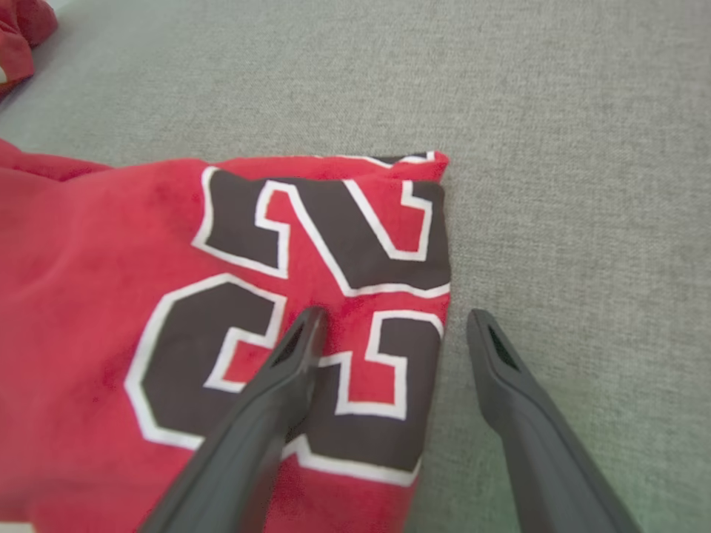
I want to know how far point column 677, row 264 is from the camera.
about 8.4 cm
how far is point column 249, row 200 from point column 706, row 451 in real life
about 12.8 cm
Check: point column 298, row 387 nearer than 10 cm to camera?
yep
